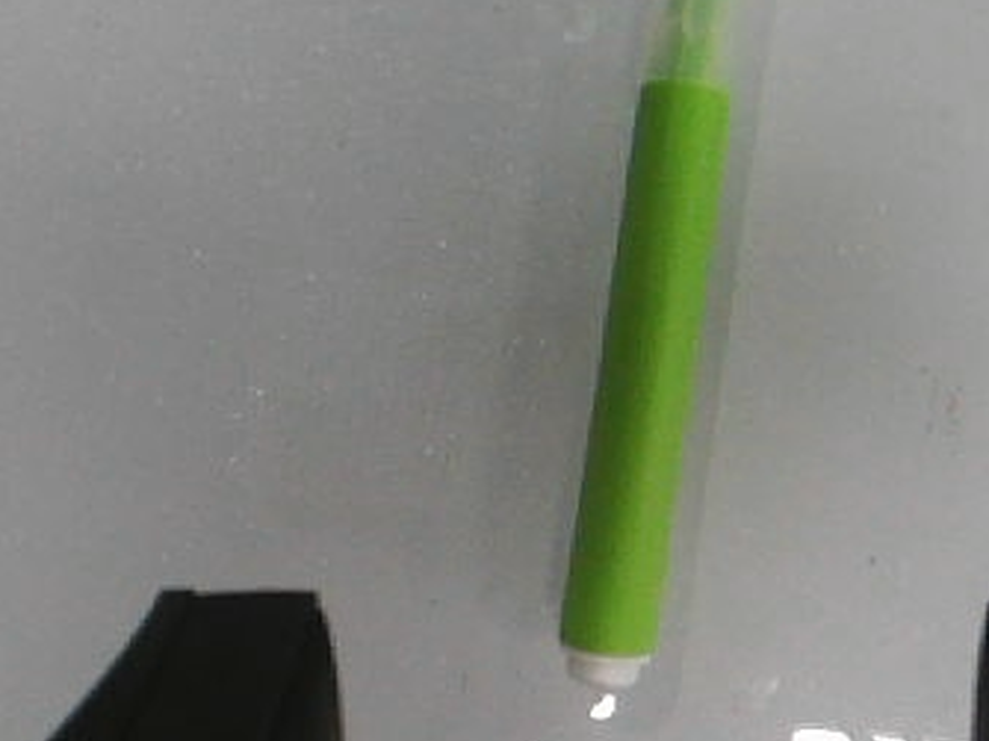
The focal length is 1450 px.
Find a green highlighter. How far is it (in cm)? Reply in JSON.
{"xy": [677, 160], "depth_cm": 23.5}
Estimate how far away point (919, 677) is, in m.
0.241
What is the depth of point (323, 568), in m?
0.245
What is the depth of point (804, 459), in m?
0.244
